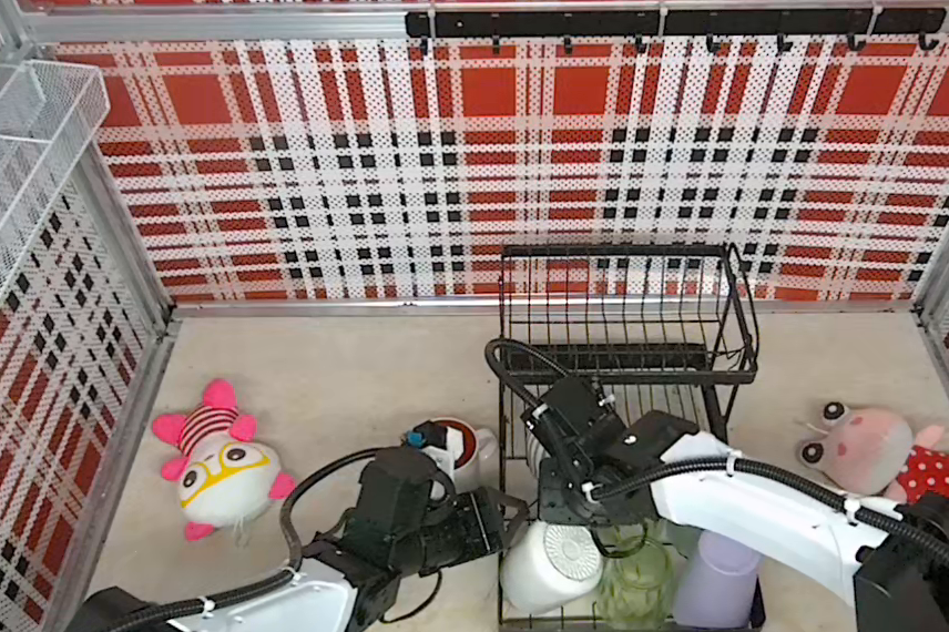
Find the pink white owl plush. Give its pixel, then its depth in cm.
(227, 479), 95.5 cm
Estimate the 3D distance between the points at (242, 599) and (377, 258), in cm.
77.3
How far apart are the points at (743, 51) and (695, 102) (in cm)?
8.4
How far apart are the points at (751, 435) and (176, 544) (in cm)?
74.1
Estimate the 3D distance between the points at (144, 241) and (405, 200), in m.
0.386
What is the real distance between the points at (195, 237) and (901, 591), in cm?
104.1
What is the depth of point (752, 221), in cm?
118.3
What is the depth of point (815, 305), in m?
1.269
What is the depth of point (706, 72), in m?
0.990
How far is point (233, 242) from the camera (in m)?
1.195
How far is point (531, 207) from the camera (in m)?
1.164
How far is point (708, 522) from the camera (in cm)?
60.6
